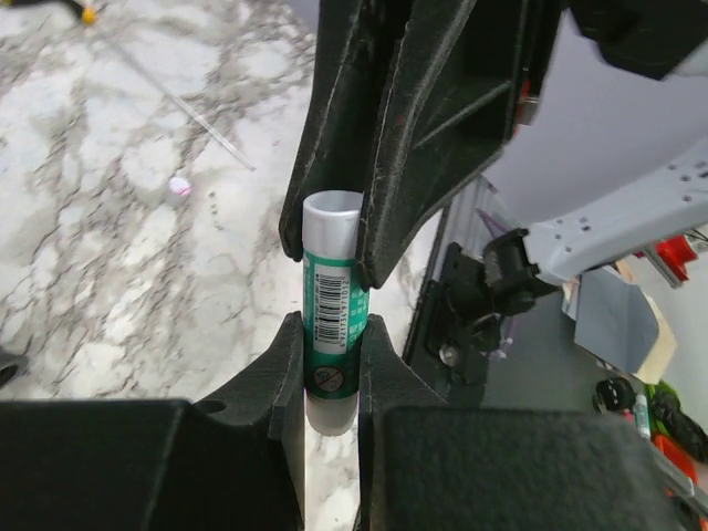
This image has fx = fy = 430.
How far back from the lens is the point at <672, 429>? 1.85 m
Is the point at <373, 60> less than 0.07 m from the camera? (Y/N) N
